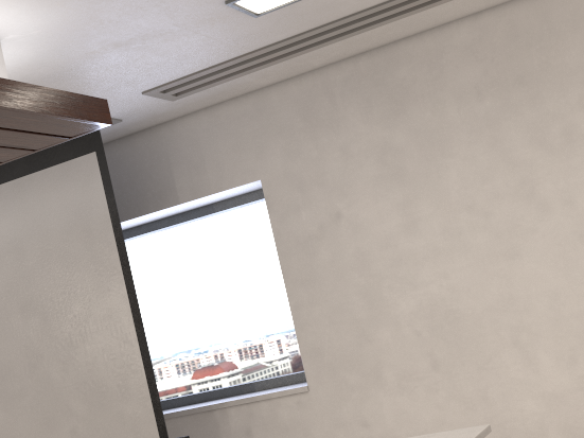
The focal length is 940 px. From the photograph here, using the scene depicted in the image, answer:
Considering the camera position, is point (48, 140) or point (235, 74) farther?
point (235, 74)

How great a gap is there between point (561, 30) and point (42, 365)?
3.96 m

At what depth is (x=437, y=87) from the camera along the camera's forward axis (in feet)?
19.3

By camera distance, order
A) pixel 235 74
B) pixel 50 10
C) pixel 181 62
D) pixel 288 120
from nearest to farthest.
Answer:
pixel 50 10, pixel 181 62, pixel 235 74, pixel 288 120

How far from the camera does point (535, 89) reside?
564cm

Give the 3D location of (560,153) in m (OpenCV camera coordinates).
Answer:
(1.58, -0.38, 5.57)

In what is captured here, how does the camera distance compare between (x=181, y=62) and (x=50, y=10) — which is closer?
(x=50, y=10)

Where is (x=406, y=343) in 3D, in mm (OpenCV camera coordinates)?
(730, 790, 5950)

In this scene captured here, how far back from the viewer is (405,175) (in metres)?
5.96

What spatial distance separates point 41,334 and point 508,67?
350cm

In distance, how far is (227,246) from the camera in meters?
6.96

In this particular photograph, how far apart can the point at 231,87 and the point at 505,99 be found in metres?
1.74

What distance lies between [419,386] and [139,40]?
2.73 m

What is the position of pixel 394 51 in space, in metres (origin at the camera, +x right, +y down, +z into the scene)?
(0.65, -1.05, 6.00)

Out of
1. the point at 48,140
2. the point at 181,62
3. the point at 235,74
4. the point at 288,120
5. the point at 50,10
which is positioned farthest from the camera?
the point at 288,120

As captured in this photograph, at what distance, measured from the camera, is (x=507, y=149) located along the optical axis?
18.7ft

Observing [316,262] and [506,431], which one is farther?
[316,262]

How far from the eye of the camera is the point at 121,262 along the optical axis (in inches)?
240

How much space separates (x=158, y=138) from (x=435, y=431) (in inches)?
110

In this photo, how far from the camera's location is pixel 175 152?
262 inches

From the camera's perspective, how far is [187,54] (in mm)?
5283

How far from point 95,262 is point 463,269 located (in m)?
2.38

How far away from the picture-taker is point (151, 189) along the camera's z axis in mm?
6742
